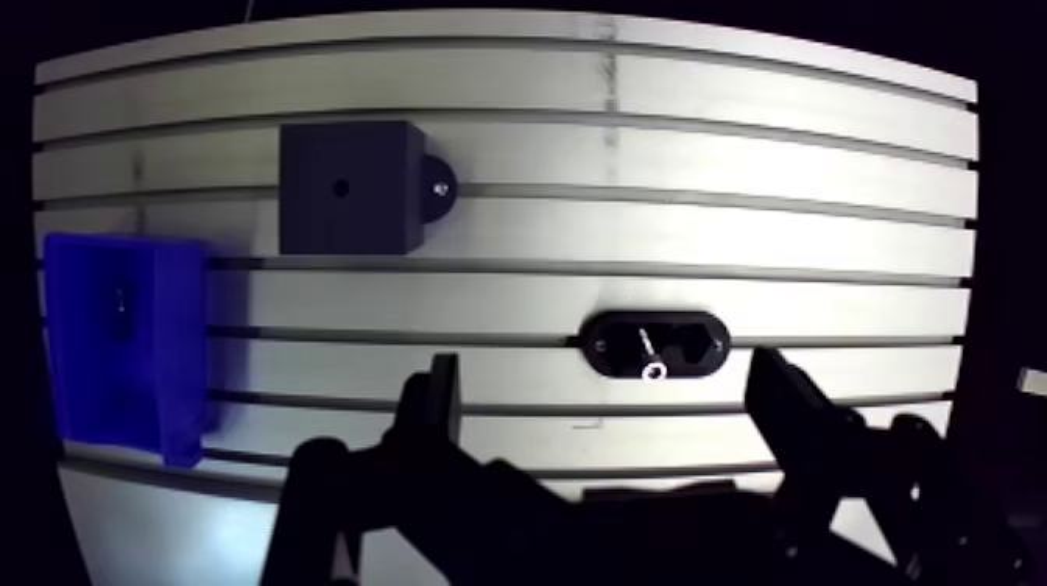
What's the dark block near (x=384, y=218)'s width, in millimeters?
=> It measures about 73 mm.
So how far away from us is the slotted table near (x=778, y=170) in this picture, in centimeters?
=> Looks like 38.1 cm.
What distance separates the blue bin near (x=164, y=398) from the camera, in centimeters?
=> 34.1 cm, roughly.
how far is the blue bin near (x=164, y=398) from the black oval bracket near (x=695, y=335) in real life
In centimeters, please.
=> Straight line: 35.0 cm.
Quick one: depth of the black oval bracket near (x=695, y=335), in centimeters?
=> Maybe 37.7 cm.
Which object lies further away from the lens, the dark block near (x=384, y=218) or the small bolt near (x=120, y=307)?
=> I'd go with the small bolt.
